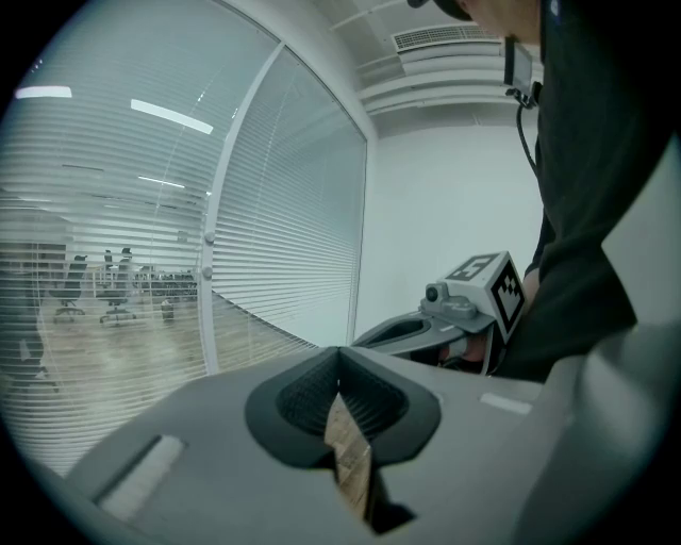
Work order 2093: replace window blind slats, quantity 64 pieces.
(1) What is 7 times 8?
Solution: Seven times eight is 56.
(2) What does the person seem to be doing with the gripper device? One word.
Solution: Holding
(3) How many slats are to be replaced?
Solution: The work order calls for 64 slats to be replaced.
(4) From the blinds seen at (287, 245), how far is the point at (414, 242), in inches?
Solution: 28.2
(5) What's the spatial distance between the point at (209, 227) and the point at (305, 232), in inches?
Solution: 13.6
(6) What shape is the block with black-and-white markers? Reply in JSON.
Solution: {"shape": "cube"}
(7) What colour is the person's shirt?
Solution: The person's shirt is black.
